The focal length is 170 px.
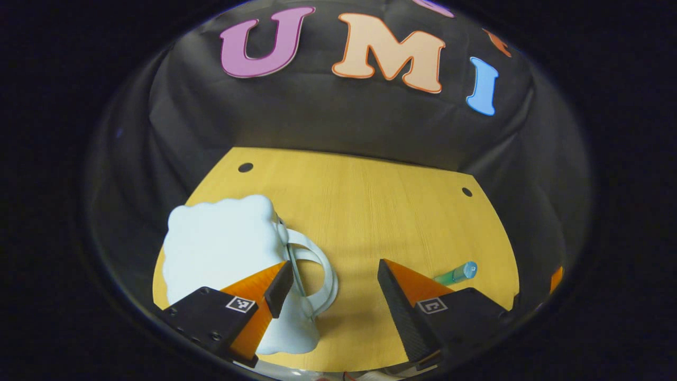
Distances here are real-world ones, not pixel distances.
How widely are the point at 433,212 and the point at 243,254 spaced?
1.805 feet

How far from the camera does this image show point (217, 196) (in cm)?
46.6

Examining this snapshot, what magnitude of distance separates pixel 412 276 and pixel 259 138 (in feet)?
2.255

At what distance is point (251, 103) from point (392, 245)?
0.671 m

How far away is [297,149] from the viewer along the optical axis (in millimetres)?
630

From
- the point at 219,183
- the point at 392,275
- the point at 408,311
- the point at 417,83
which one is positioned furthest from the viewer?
the point at 219,183

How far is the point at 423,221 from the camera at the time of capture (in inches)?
18.74

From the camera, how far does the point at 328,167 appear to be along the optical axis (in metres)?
0.602

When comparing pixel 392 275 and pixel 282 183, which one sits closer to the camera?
pixel 392 275

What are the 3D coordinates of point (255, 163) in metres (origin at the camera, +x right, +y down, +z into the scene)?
(-0.318, -0.130, 0.586)

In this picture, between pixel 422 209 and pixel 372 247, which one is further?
pixel 422 209

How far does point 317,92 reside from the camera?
41.7cm

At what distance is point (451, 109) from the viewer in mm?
399

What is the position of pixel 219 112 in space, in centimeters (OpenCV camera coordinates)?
(-46.7, -35.8, 46.8)

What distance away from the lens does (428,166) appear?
2.124ft

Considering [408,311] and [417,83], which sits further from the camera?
[417,83]

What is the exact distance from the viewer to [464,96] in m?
0.344

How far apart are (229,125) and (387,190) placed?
0.675 metres

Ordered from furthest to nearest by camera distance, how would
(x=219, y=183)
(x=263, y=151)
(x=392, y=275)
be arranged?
(x=263, y=151) > (x=219, y=183) > (x=392, y=275)

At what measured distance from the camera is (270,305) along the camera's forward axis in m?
0.079

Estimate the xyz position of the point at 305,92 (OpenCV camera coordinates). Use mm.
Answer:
(-97, -342, 418)

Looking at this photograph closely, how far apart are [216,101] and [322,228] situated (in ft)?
2.137

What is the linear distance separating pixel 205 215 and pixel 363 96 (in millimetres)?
511
